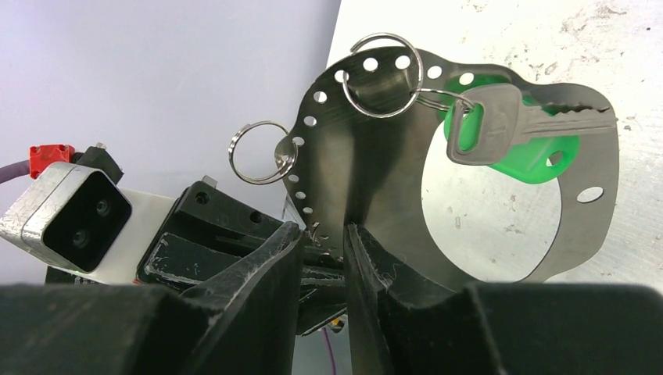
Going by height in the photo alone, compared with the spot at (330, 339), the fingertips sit higher.
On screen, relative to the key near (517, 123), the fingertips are lower.
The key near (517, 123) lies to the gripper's right.
